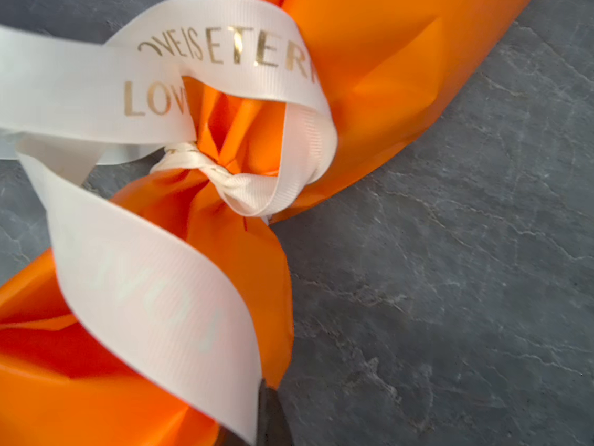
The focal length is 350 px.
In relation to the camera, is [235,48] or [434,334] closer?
[235,48]

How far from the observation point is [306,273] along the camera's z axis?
0.600 ft

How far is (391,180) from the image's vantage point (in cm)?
19.8

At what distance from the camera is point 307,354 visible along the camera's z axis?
17.5 centimetres

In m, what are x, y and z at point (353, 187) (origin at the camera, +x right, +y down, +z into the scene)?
(0.029, -0.018, 0.195)

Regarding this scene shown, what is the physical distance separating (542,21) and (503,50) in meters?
0.032

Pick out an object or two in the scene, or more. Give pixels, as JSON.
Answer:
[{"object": "cream ribbon", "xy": [160, 307]}]

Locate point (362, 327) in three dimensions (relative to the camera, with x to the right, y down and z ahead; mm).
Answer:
(31, 47, 181)

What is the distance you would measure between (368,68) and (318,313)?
0.353ft

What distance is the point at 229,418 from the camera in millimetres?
75

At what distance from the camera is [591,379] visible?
7.39 inches

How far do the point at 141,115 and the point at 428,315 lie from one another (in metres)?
0.157

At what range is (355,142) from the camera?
13.4 cm

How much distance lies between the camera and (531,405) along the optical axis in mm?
182

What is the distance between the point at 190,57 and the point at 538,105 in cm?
20.4

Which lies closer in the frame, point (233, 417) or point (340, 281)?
point (233, 417)

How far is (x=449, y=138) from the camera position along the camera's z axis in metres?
0.207
